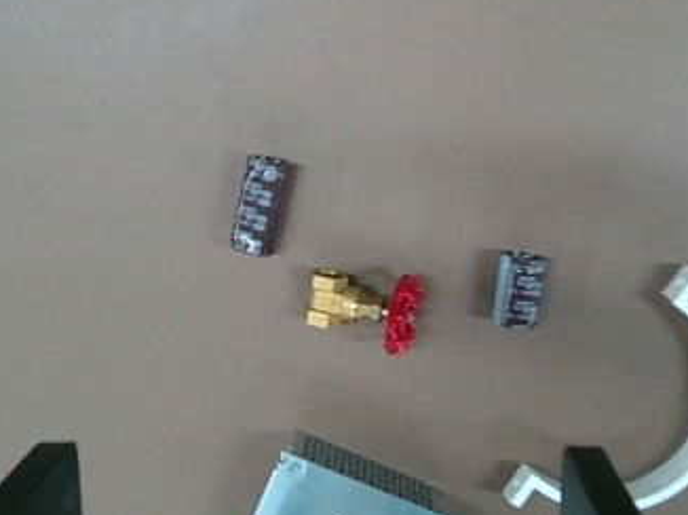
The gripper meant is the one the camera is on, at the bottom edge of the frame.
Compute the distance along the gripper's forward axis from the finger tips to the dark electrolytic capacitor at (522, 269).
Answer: 35.9 centimeters
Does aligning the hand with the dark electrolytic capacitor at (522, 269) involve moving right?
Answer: Yes
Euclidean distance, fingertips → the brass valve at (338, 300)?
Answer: 36.7 centimeters
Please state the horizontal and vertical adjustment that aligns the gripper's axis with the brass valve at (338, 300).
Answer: Left 1.2 centimeters; down 4.7 centimeters
